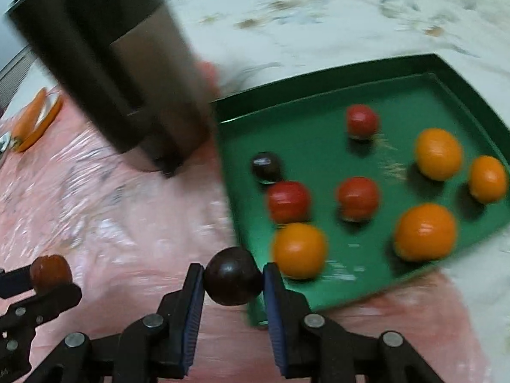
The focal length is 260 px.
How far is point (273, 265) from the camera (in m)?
0.114
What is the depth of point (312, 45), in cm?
31.0
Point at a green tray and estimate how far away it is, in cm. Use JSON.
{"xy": [294, 118], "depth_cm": 26.0}
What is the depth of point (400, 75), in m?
0.249
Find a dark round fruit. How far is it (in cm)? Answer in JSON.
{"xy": [231, 278], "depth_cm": 10.8}
